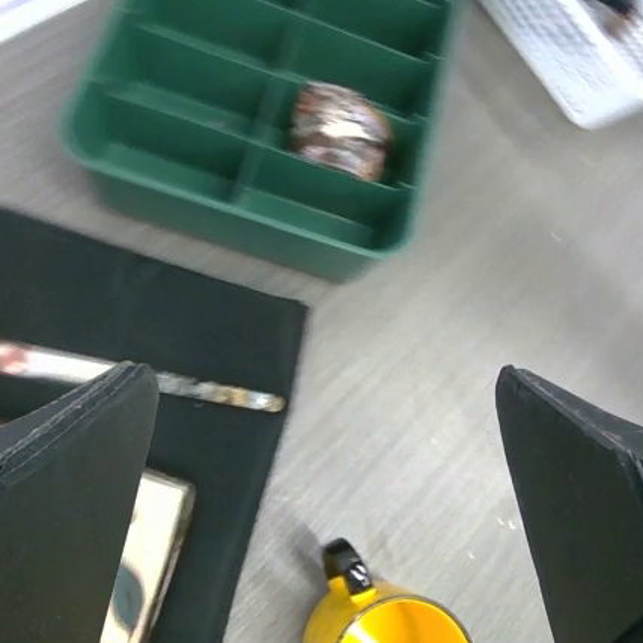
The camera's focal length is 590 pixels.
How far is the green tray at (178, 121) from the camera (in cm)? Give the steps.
Physical size: about 23.5 cm
Edges: (96, 53), (432, 118)
Size in the image = sqrt((432 - 96)^2 + (118 - 53)^2) = 342 px
Distance = focal length * physical size / size in the image = 590 * 23.5 / 342 = 40.5 cm
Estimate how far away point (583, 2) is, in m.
0.590
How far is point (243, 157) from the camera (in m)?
0.420
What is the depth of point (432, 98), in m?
0.436
